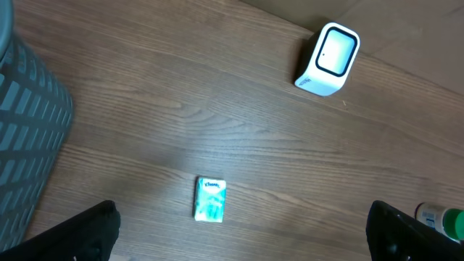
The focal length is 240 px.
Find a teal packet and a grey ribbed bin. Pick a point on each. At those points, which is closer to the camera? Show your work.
Teal packet: pixel (210, 195), depth ≈ 41.8 cm
Grey ribbed bin: pixel (36, 101), depth ≈ 24.6 cm
Compare the depths: 24.6 < 41.8
Answer: grey ribbed bin
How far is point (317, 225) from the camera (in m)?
0.498
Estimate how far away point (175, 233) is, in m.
0.424
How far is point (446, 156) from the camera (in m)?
0.617
